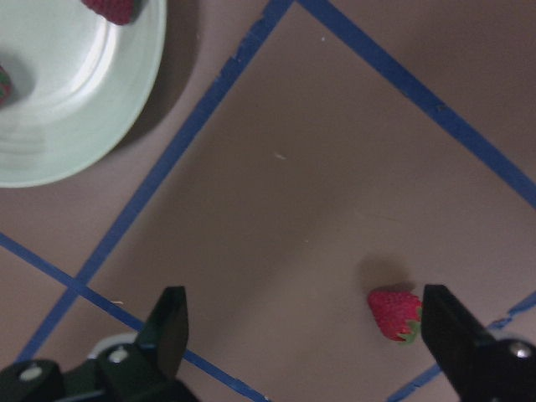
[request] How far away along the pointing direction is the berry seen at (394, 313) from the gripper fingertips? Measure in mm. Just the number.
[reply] 68
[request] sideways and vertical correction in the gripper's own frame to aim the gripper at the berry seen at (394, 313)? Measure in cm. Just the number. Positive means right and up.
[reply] (5.9, -4.4)
